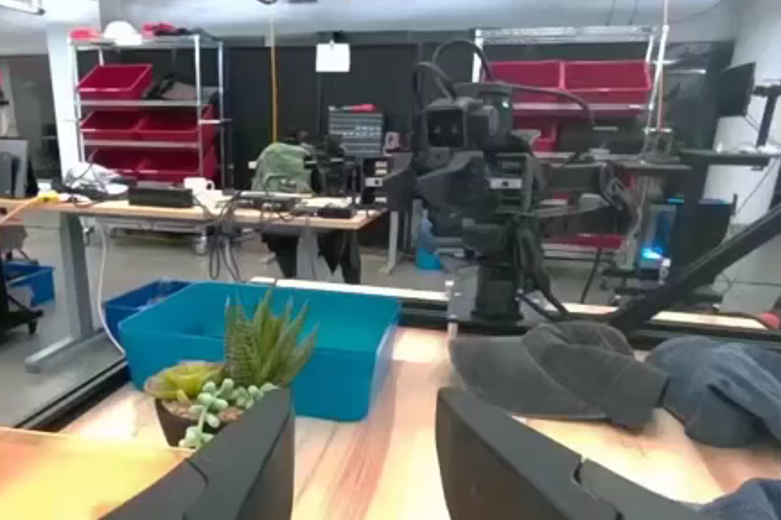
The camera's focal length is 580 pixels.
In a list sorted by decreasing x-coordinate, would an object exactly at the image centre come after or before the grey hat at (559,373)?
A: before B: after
B: after
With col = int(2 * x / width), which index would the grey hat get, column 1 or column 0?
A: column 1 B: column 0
A: column 1
